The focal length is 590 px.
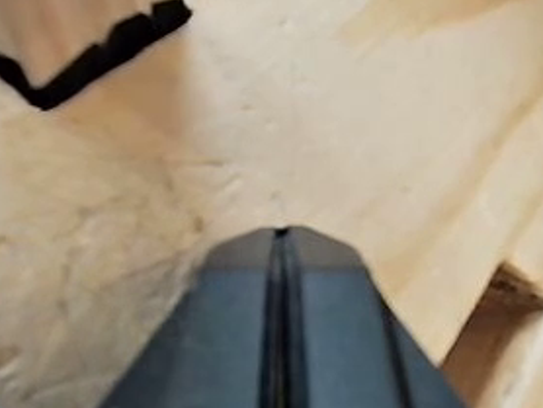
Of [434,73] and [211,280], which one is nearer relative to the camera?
[211,280]

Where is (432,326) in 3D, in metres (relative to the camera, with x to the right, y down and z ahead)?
(0.030, 0.023, 0.108)

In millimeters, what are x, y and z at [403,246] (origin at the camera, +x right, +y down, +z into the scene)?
(25, 8, 114)

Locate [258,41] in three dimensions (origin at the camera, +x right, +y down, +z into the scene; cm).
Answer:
(-0.3, -3.4, 12.5)

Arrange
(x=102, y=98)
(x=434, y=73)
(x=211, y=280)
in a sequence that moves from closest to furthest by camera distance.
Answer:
(x=211, y=280) → (x=102, y=98) → (x=434, y=73)

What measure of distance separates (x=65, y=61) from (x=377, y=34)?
0.071 meters

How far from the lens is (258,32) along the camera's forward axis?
12.6 centimetres

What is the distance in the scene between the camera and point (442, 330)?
10.8 cm

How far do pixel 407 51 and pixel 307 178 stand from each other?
0.151 ft

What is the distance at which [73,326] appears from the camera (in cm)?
8.8

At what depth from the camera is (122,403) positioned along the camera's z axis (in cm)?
6.4

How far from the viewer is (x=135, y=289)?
94mm

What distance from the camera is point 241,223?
0.345 ft

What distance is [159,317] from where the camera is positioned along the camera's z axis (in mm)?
93

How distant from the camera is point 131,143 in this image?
10.6cm

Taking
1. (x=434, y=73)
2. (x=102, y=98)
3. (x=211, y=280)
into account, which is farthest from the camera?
(x=434, y=73)

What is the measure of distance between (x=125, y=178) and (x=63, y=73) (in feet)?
0.072

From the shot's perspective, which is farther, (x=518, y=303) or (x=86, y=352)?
(x=518, y=303)

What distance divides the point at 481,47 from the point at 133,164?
92 mm

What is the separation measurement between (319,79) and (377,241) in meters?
0.037

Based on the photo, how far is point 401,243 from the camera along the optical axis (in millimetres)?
114

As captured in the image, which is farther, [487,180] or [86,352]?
[487,180]

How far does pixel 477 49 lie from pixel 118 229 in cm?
9.9
